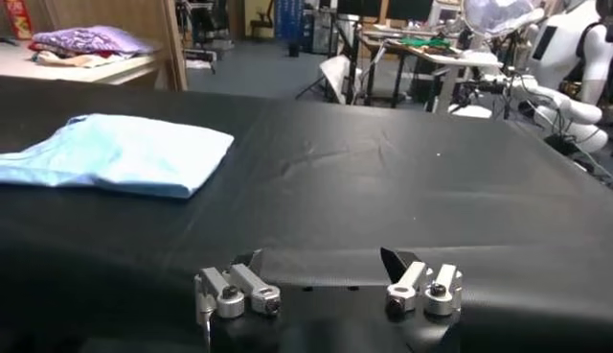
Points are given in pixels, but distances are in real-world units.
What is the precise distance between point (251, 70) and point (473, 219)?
4.517 m

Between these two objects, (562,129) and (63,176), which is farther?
(562,129)

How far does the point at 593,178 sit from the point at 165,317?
65.6 cm

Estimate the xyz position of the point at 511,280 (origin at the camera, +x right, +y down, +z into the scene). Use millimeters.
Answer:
(206, 100, 316)

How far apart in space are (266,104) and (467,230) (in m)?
0.529

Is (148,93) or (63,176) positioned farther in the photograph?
(148,93)

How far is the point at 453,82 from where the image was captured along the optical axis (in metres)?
1.655

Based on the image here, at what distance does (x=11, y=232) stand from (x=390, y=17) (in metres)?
4.101

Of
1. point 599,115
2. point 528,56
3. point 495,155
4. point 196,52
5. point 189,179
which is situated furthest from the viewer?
point 196,52

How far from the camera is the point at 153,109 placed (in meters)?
0.673

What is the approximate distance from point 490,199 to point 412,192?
0.112m

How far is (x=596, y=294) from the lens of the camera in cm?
30.6

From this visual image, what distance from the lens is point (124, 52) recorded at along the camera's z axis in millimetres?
1080

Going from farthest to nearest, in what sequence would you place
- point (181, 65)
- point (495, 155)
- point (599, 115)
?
point (599, 115) > point (181, 65) > point (495, 155)

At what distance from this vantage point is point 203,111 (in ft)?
2.232

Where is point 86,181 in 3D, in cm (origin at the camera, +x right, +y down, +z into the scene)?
(-28.6, 0.0, 40.3)

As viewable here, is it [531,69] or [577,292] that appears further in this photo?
[531,69]

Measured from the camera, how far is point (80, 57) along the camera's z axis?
3.116 feet

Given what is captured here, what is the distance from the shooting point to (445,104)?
1.742 metres

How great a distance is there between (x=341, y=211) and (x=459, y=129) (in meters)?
0.425

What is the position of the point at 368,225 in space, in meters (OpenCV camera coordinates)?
(0.071, 0.053, 0.380)

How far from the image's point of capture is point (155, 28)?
1.493 m

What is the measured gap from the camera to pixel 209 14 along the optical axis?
524.1cm
